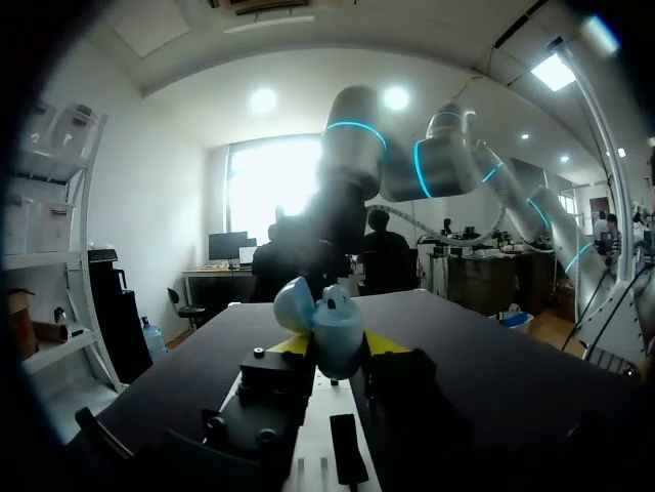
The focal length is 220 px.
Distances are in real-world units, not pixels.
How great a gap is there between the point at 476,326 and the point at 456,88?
2.60m

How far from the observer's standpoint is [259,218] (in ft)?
9.08

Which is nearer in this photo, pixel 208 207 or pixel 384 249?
pixel 384 249

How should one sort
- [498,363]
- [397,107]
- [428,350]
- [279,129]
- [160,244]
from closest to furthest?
[498,363] < [428,350] < [160,244] < [397,107] < [279,129]

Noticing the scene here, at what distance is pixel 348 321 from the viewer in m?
0.10

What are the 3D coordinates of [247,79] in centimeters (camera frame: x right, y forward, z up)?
(-87.2, 145.8, 165.9)

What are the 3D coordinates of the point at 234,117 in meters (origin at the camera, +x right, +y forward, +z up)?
(-1.242, 2.036, 1.620)

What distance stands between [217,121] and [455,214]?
3444 millimetres

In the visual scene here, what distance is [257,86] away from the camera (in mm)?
1604

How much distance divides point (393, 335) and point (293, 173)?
275.5cm

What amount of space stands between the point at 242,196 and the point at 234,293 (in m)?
1.33

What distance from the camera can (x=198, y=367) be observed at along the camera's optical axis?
0.865 ft

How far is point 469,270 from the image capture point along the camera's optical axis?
5.639ft

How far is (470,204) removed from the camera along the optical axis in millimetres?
2738

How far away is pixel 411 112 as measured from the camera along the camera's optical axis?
7.340 ft

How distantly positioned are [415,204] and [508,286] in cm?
199.1

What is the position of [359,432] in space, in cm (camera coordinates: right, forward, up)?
(2.2, 15.3, -17.5)

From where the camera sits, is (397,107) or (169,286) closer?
(169,286)

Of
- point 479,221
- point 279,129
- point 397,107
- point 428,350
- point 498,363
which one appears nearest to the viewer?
point 498,363

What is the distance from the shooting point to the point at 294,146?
2740mm

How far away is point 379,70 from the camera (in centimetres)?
153.2

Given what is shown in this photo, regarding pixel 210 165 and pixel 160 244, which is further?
pixel 210 165

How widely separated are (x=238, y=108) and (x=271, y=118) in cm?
46.8
